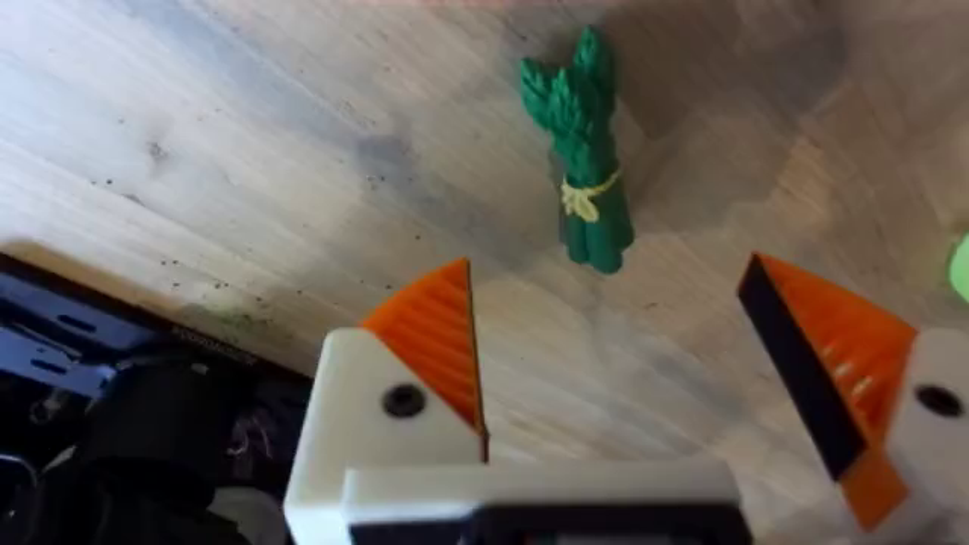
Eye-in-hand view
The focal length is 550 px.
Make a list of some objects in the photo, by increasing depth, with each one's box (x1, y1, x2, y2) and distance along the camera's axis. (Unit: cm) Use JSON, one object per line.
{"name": "green toy asparagus bundle", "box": [521, 27, 634, 274], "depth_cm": 19.6}
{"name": "light green round object", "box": [949, 235, 969, 301], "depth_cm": 27.9}

